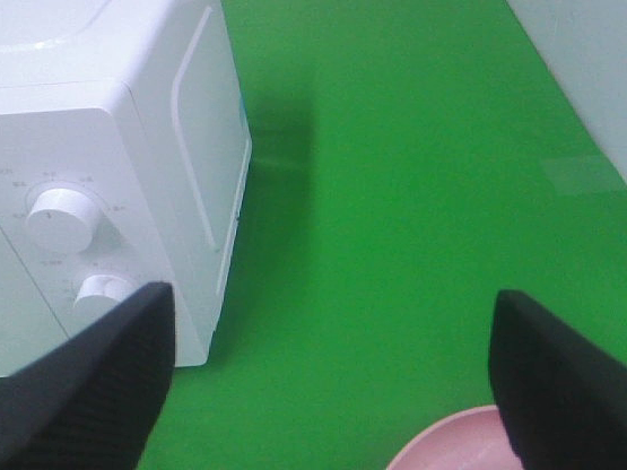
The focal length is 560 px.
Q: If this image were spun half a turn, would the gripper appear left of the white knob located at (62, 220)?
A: Yes
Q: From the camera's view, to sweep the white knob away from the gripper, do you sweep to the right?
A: No
